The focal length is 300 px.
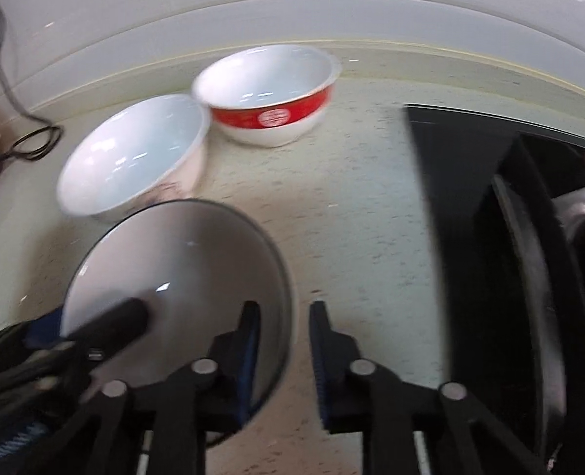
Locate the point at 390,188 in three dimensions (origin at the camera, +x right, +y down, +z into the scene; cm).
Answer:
(6.5, -3.2, 18.9)

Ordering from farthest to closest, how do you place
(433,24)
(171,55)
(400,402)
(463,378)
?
(171,55) > (433,24) > (463,378) > (400,402)

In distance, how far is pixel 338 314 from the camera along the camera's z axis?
149 millimetres

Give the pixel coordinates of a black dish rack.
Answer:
(525, 272)

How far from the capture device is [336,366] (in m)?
0.078

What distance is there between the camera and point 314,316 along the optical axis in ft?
0.334

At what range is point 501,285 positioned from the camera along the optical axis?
5.60 inches

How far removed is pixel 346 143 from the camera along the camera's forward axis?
0.216m

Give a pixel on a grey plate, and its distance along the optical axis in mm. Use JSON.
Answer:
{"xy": [184, 282], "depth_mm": 143}

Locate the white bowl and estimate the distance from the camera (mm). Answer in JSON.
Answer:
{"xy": [135, 160], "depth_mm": 199}

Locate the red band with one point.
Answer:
(304, 109)

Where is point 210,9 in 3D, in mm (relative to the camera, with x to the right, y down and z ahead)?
(-79, -225, 224)

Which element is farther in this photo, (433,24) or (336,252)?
(433,24)

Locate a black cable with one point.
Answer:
(32, 140)

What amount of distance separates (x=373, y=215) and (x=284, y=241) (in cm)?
5.7

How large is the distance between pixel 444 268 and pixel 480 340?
0.152 ft

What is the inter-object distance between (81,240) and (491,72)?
41.0 centimetres

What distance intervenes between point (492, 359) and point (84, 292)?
202mm

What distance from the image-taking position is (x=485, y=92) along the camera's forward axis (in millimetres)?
240

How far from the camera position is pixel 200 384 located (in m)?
0.066

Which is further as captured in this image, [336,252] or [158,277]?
[336,252]

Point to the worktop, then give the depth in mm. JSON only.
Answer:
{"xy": [359, 204], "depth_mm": 185}

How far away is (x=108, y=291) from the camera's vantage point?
4.80 inches
